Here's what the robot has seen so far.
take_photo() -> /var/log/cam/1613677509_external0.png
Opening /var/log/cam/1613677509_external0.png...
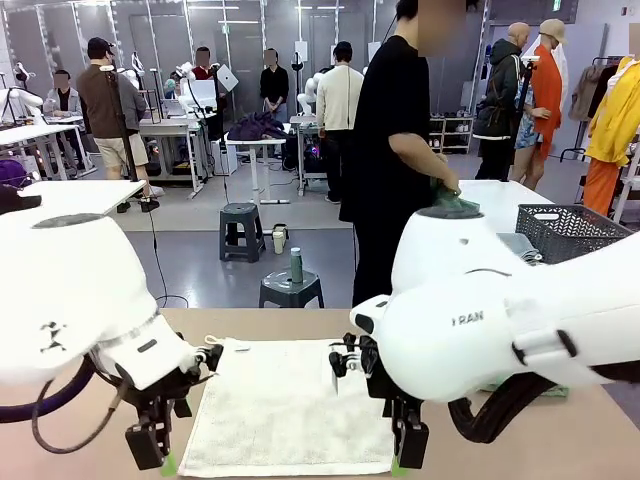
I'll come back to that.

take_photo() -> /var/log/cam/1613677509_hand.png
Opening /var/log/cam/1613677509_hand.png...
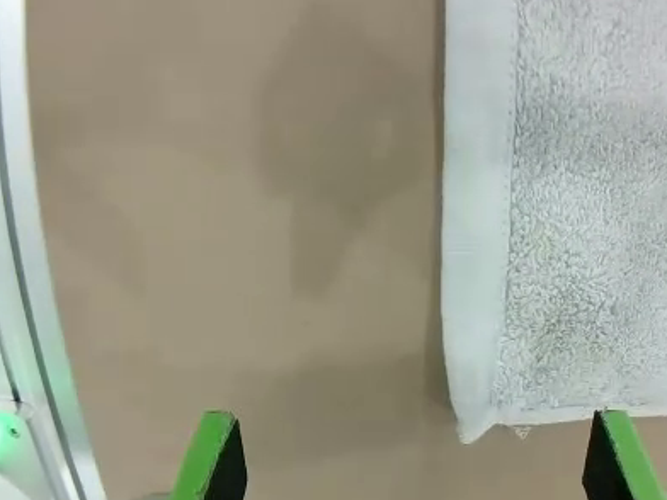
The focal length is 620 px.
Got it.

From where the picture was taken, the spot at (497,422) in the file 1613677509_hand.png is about 18.8 cm away.
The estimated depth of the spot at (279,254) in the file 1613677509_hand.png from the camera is 17.5 cm.
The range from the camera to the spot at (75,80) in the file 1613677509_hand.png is 16.2 cm.
